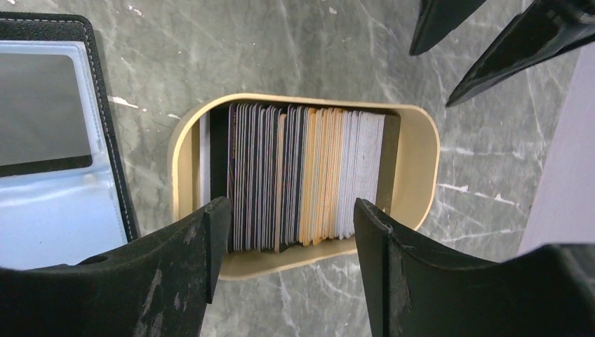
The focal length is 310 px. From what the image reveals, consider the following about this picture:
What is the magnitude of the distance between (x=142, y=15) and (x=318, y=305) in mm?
243

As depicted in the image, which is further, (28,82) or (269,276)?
(269,276)

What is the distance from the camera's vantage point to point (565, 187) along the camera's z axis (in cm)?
39.3

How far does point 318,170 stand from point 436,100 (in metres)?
0.16

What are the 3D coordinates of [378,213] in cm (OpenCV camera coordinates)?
(2.9, 1.8, 11.8)

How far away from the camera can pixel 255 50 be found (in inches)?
7.65

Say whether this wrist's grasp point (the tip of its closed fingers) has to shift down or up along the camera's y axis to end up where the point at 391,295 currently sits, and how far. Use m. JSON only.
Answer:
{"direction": "down", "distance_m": 0.018}

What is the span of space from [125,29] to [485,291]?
190mm

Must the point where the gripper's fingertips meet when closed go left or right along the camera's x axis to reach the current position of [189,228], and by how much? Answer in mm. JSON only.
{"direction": "left", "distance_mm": 33}

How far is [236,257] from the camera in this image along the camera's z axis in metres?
0.18

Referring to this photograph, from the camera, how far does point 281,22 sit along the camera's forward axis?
0.20 meters

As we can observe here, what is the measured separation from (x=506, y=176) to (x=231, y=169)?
0.35m

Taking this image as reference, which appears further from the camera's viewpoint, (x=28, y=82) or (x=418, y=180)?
(x=418, y=180)

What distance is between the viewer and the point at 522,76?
348 mm

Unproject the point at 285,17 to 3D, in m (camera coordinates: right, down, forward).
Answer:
(-0.012, -0.098, 0.200)

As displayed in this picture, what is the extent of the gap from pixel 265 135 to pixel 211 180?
0.136 ft

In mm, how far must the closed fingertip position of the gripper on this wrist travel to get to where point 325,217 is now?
59

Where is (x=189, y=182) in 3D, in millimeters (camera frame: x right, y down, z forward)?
(-65, 9, 173)

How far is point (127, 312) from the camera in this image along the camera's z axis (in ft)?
0.21

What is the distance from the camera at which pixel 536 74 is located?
0.36 metres

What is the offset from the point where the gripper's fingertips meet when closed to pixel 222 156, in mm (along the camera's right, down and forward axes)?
(-40, -25, 23)

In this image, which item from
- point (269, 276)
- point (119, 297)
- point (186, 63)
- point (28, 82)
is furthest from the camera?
point (269, 276)

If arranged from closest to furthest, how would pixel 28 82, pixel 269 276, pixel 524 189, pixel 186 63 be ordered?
pixel 28 82
pixel 186 63
pixel 269 276
pixel 524 189

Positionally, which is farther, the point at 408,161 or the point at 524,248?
the point at 524,248

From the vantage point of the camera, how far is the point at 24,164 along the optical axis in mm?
141

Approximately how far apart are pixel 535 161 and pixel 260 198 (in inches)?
15.65

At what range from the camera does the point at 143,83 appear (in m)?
0.17
